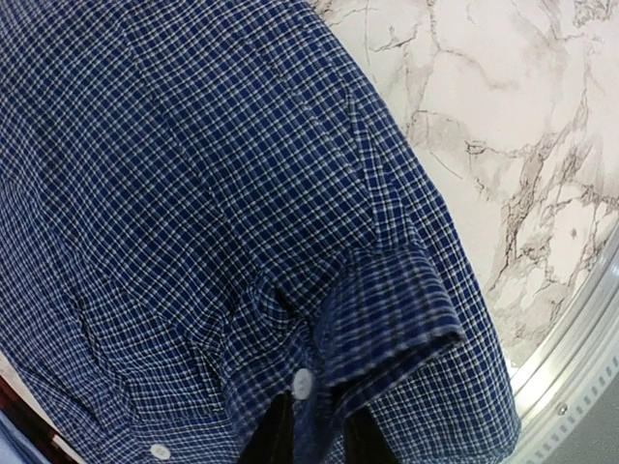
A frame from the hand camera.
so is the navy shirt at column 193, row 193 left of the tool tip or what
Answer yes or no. yes
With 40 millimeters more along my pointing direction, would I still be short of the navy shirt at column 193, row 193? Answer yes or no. yes
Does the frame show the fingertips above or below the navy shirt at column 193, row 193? below
